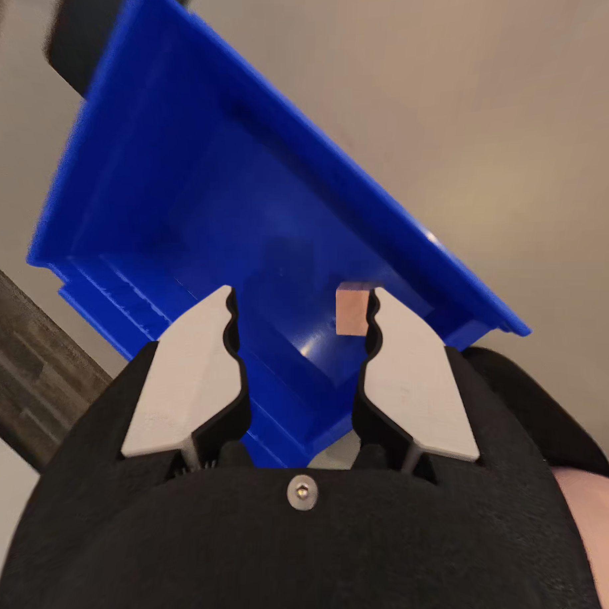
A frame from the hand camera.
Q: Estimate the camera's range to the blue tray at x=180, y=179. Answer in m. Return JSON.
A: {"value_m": 0.261}
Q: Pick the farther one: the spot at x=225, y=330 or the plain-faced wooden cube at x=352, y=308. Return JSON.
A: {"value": "plain-faced wooden cube at x=352, y=308"}
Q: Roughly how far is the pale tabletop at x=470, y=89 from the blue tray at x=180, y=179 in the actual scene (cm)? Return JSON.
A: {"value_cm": 25.4}
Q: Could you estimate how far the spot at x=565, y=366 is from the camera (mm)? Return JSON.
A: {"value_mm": 226}
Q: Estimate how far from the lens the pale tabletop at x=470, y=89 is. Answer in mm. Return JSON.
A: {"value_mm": 197}
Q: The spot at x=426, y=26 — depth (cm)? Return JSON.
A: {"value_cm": 19.4}
